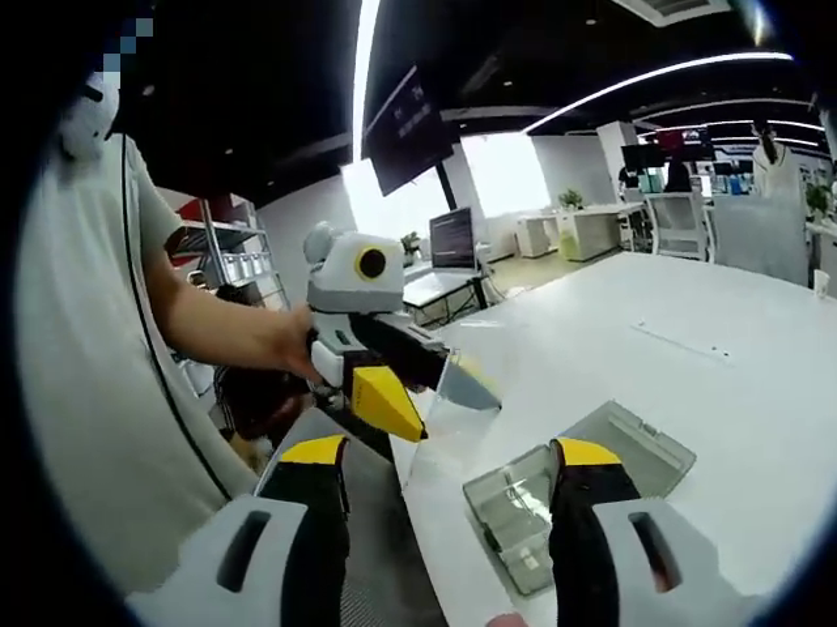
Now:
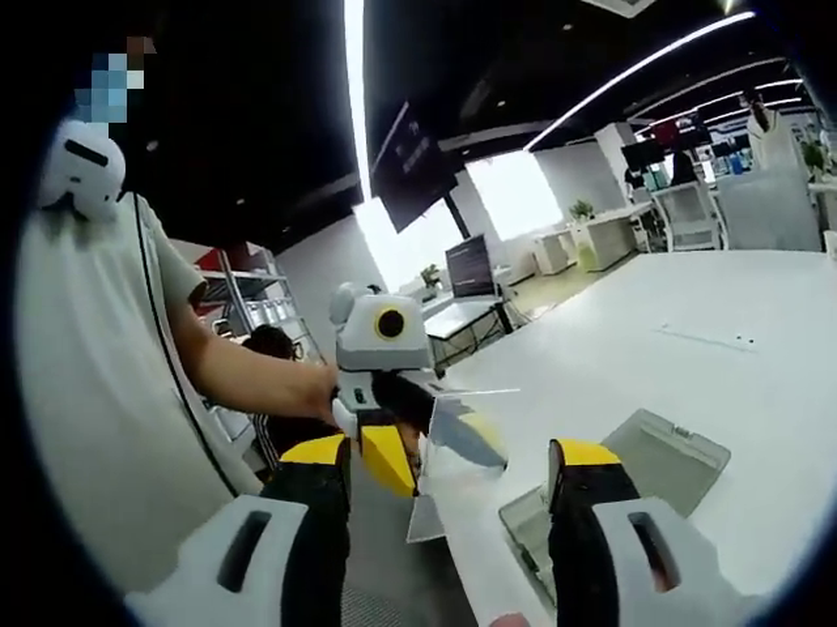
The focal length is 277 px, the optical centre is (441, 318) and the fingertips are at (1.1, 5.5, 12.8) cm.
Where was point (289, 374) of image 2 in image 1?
[258, 321]
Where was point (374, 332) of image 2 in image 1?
[354, 271]
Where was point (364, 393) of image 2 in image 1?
[346, 335]
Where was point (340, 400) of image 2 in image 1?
[322, 342]
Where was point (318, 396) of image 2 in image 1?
[286, 343]
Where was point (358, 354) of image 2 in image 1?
[335, 295]
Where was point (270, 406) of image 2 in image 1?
[236, 358]
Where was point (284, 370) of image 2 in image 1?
[253, 317]
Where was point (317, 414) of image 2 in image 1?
[283, 364]
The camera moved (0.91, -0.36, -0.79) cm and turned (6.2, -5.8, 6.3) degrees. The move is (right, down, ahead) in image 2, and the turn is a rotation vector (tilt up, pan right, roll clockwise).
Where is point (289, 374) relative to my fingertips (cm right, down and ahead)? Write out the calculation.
Match in image 1: (258, 321)
Lens distortion: too large to triangulate
Estimated depth ≈ 27.9 cm
Right of the camera ≈ -17.5 cm
Down from the camera ≈ 6.4 cm
From the fingertips = (right, down, depth) - fingertips = (-17.5, 6.4, 27.9) - (1.1, 5.5, 12.8) = (-18.6, 0.9, 15.1) cm
Between the fingers? no
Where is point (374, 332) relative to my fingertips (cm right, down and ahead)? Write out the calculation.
Match in image 1: (354, 271)
Lens distortion: too large to triangulate
Estimated depth ≈ 21.9 cm
Right of the camera = (x - centre x) * depth / focal length = (374 - 441) * 21.9 / 277 = -5.3 cm
Down from the camera = (y - centre y) * depth / focal length = (332 - 318) * 21.9 / 277 = 1.1 cm
From the fingertips = (right, down, depth) - fingertips = (-5.3, 1.1, 21.9) - (1.1, 5.5, 12.8) = (-6.4, -4.4, 9.1) cm
Between the fingers? no
